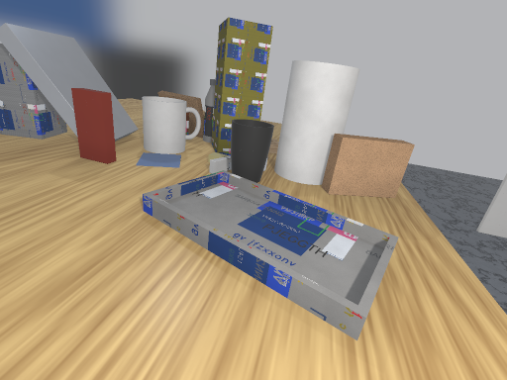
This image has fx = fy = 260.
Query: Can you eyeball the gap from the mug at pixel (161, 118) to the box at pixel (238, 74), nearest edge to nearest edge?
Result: 3.1 cm
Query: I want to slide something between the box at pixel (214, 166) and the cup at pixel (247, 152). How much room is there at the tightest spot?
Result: 1.4 cm
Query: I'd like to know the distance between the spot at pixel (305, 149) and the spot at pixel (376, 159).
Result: 11.5 cm
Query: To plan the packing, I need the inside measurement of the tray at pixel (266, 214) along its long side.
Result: 24.2 cm
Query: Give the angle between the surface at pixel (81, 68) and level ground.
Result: 54 deg
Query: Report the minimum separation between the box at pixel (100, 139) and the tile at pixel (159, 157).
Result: 3.5 cm
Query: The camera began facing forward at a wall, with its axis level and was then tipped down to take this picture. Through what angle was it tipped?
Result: 23 deg
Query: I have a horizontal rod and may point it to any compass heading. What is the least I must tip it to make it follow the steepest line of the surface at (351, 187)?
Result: 90 deg
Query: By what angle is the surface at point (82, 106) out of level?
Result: 90 deg
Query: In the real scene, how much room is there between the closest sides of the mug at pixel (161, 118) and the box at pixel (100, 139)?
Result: 8.4 cm
